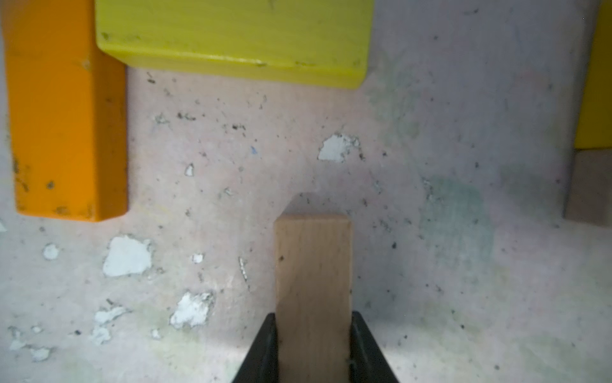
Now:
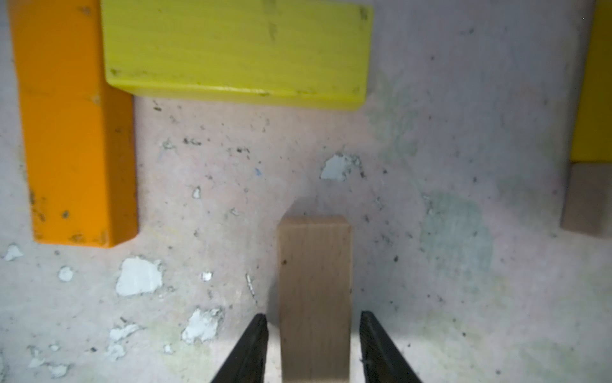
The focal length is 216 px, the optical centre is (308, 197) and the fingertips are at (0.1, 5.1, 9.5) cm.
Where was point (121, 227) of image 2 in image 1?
[110, 202]
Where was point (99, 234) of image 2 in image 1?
[85, 207]
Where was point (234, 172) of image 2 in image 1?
[228, 150]
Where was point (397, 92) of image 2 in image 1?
[399, 71]
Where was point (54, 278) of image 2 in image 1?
[38, 256]
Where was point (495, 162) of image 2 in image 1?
[498, 148]
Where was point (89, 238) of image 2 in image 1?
[75, 211]
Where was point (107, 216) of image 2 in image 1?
[95, 189]
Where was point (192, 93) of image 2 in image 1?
[186, 64]
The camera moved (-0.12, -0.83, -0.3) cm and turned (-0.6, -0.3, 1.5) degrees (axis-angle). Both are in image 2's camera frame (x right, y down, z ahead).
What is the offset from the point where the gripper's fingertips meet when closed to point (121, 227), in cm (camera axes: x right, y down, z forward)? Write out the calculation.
Match in image 1: (110, 202)
Lens distortion: small
Corrected for the turn = (110, 202) rotated by (0.6, 0.3, -1.5) degrees = (112, 205)
Disparity in y = 205 - 227 = -22 px
Pixels from centre = 205 - 197 = 8 px
Depth = (focal length * move down - pixels from centre * move ahead) / disparity = (216 * (-0.83) - 8 * (-0.3)) / (-22) = (-179.28 - (-2.4)) / (-22) = -176.88 / (-22) = 8.0 cm
Right of the camera = (x - centre x) * depth / focal length = (121 - 308) * 8.0 / 216 = -6.9 cm
Down from the camera = (y - centre y) * depth / focal length = (227 - 197) * 8.0 / 216 = 1.1 cm
Offset = (right, down, depth) - fingertips = (-6.9, 1.1, 8.0) - (0.1, 5.1, 9.5) = (-7.0, -4.0, -1.5) cm
Between the fingers? no
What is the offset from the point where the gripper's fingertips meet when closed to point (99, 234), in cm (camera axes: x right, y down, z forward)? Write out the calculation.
Match in image 1: (85, 207)
Lens distortion: small, but non-square pixels can throw off triangulation
Estimated depth ≈ 8.1 cm
Right of the camera = (x - centre x) * depth / focal length = (99 - 308) * 8.1 / 216 = -7.8 cm
Down from the camera = (y - centre y) * depth / focal length = (234 - 197) * 8.1 / 216 = 1.4 cm
Offset = (right, down, depth) - fingertips = (-7.8, 1.4, 8.1) - (0.1, 5.1, 9.5) = (-7.9, -3.7, -1.4) cm
Between the fingers? no
